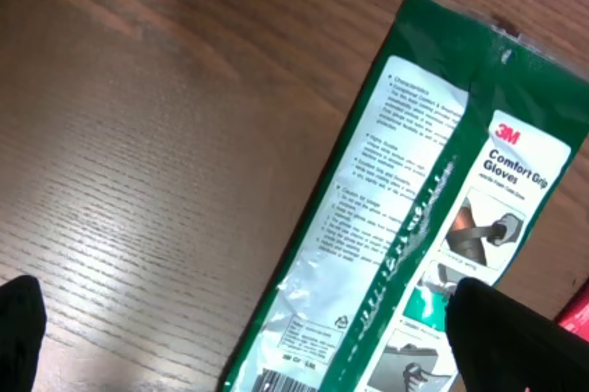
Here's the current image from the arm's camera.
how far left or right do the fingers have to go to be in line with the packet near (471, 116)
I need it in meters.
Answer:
Right 0.130 meters.
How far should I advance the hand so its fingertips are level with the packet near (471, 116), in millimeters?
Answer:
165 millimeters.
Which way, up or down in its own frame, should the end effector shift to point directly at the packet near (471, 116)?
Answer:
Down.
